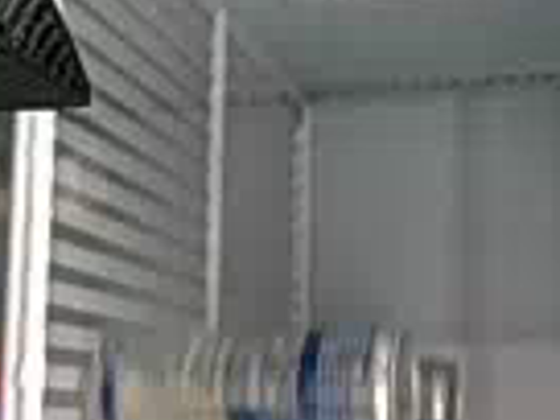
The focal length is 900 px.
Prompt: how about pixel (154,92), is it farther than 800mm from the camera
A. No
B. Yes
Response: A.

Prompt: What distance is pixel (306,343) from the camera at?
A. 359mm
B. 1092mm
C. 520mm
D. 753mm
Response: A.

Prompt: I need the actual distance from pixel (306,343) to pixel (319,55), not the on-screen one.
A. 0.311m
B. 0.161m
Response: A.

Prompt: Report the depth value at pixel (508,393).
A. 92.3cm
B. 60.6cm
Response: B.

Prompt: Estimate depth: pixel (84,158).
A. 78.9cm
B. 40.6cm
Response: B.

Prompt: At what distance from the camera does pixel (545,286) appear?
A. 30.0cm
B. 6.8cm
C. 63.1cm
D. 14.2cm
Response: C.

